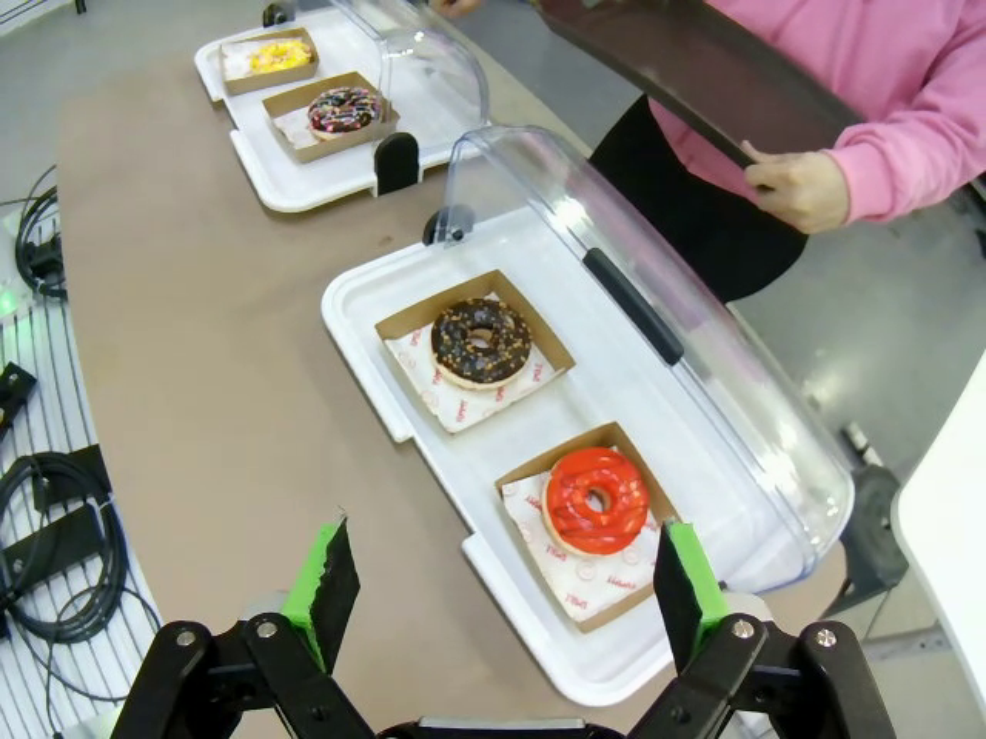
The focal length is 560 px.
**How wide does the chocolate donut @ x=481, y=337 measure?**
About 3.6 inches across.

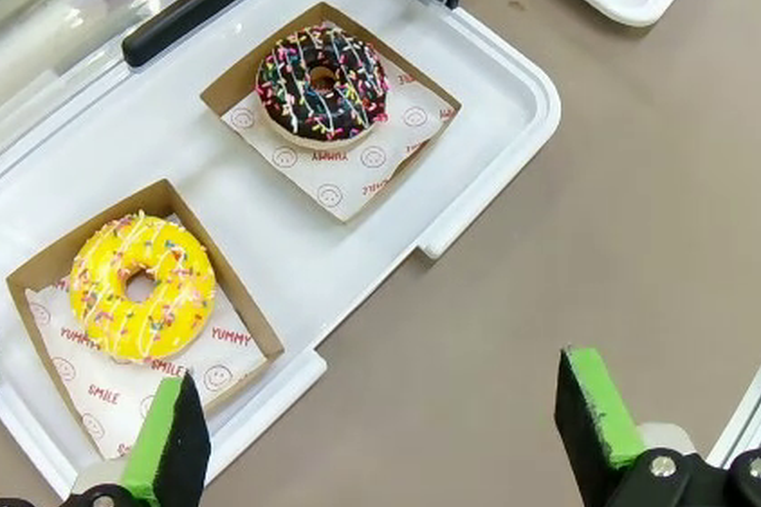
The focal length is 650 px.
**How wide does the sprinkled chocolate donut @ x=323, y=85 measure?**
About 3.5 inches across.

